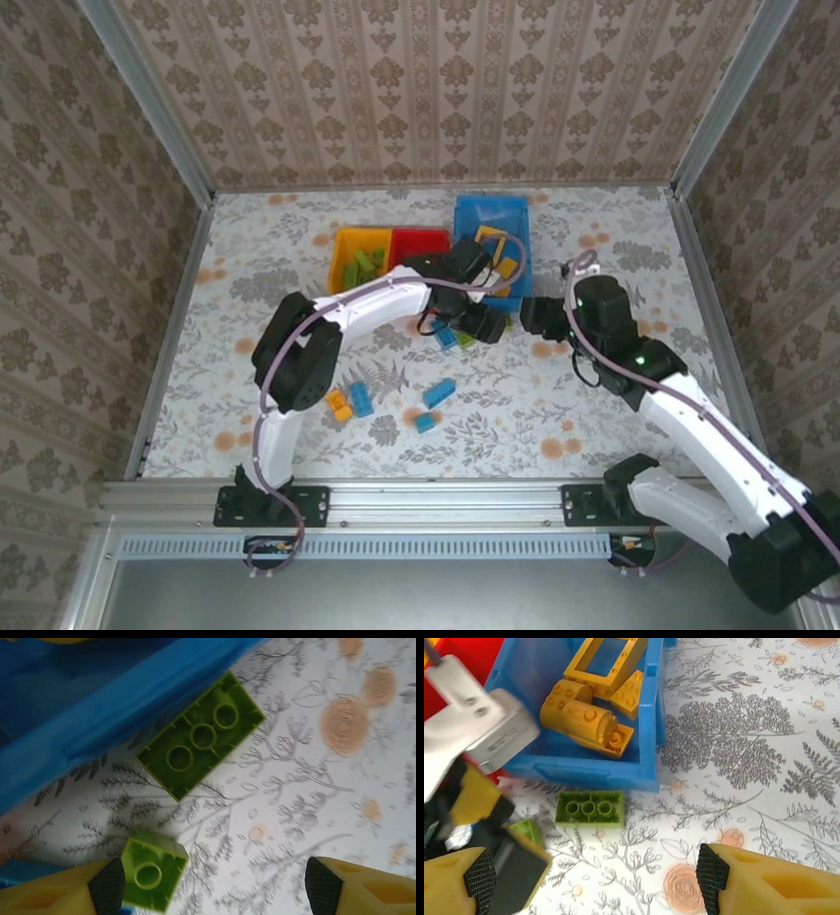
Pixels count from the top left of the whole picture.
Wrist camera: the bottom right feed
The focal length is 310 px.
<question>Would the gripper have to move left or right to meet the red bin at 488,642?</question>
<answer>Left</answer>
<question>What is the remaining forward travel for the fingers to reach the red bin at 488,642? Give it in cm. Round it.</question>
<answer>33cm</answer>
